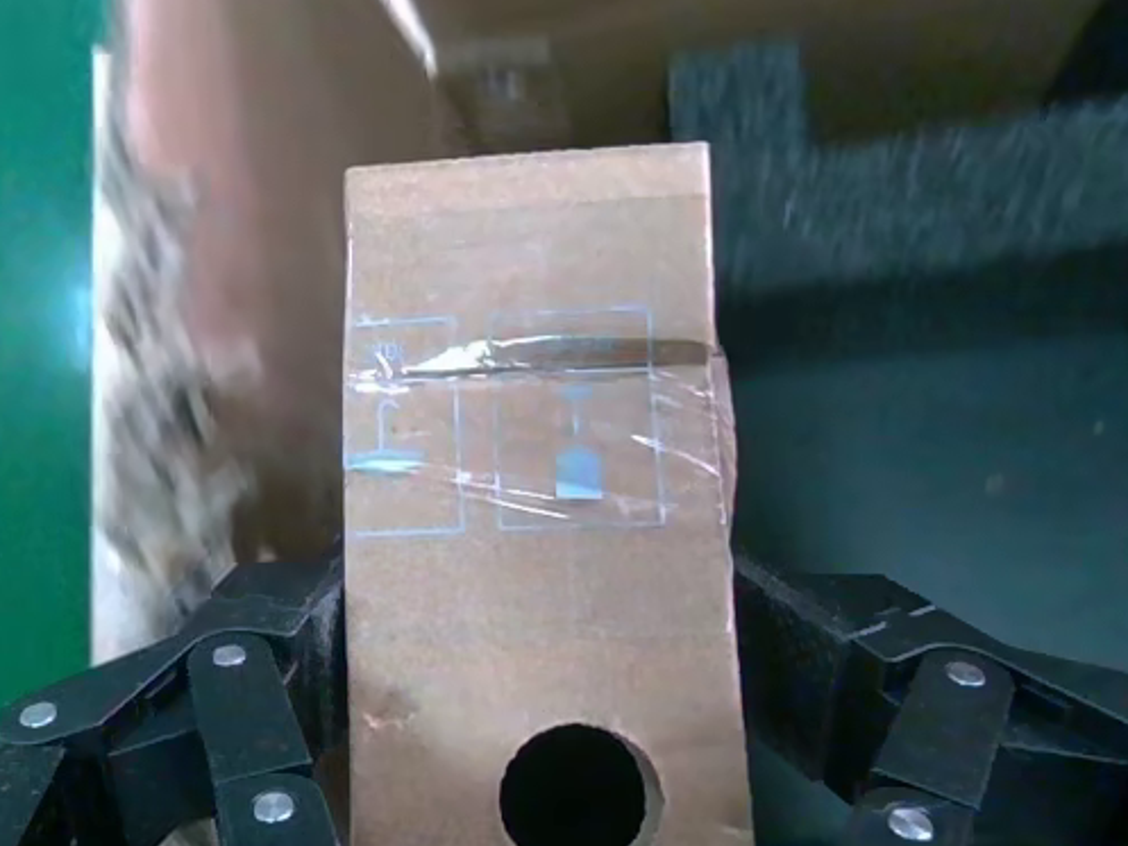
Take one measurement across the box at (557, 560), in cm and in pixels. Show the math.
True size ≈ 5.3 cm
Edge pixels: (346, 573), (727, 551)
Size in pixels = √((727 − 346)² + (573 − 551)²) = 382 px
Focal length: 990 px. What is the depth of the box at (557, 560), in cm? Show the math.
Depth = focal length × true size / size in pixels = 990 × 5.3 / 382 = 13.7 cm
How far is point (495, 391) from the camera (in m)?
0.142
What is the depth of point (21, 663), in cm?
37.7
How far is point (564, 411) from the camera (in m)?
0.140
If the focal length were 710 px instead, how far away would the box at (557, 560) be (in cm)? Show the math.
Depth = focal length × true size / size in pixels = 710 × 5.3 / 382 = 9.9 cm
